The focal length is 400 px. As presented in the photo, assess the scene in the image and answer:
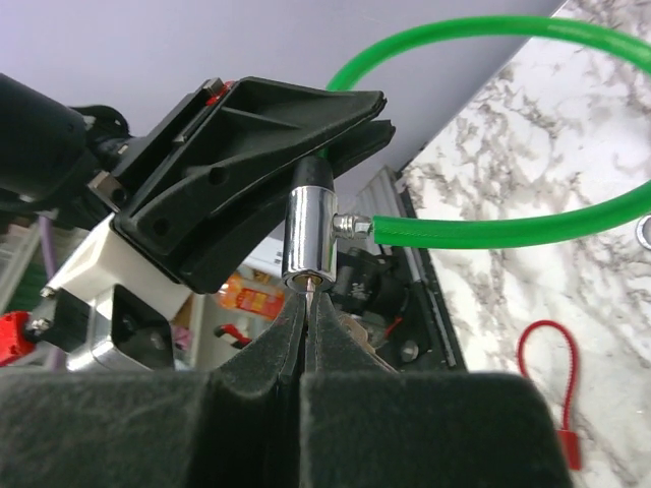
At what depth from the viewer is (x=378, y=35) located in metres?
0.606

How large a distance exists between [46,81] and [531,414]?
0.783 meters

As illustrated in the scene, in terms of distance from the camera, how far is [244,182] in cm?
18.1

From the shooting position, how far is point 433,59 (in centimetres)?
64.1

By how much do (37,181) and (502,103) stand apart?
0.582 metres

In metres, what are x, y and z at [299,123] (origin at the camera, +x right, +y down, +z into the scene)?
(-0.013, -0.057, 0.187)

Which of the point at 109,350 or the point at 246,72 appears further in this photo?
the point at 246,72

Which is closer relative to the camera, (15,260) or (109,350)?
(109,350)

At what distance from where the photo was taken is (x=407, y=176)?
723 mm

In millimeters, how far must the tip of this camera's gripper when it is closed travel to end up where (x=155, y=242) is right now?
75

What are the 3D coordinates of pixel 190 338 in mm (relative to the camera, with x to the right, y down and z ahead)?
(-771, 516, 2234)

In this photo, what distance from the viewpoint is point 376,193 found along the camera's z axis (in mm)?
794

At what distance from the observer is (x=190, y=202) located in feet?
0.574

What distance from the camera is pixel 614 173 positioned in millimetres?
414

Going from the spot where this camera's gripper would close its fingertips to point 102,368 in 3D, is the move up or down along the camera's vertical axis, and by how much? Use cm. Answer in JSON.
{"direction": "down", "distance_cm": 3.0}

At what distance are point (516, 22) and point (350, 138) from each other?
13.5 cm

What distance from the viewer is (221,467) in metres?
0.039

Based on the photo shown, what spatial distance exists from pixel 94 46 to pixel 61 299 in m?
0.569

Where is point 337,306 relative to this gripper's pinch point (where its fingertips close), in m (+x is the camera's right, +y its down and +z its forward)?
(0.018, 0.062, 0.395)

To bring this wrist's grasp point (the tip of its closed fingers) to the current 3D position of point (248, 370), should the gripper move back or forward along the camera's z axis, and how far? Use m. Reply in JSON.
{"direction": "back", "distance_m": 0.073}

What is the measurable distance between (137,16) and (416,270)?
0.547 meters

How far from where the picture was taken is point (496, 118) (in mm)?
582

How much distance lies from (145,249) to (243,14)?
20.17 inches

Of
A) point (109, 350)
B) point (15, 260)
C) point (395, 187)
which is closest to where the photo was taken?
point (109, 350)

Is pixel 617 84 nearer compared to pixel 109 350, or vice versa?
pixel 109 350

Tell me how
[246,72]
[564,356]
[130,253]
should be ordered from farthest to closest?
[246,72]
[564,356]
[130,253]

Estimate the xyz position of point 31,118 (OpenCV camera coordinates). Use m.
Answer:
(-0.148, -0.064, 0.197)
